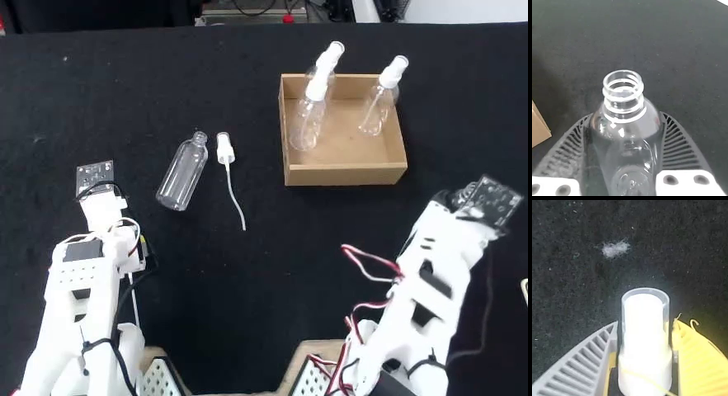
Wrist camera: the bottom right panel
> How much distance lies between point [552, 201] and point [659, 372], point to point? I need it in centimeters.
9.4
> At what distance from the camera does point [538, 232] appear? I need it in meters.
0.140
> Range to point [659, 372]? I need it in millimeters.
118
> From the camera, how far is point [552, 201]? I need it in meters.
0.137
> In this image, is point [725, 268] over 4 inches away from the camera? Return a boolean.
true
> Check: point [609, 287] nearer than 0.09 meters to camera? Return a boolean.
false
